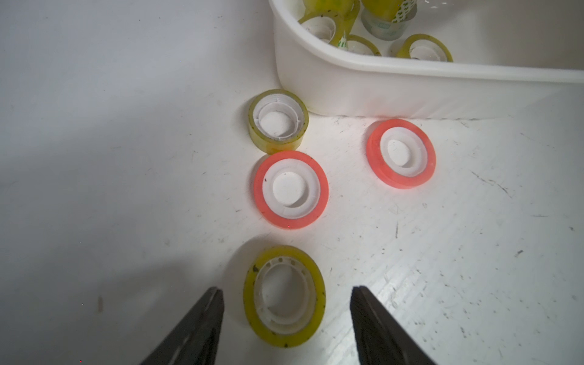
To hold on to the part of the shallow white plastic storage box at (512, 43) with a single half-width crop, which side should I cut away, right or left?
Left
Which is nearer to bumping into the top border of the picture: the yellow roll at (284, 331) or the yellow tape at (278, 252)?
The yellow tape
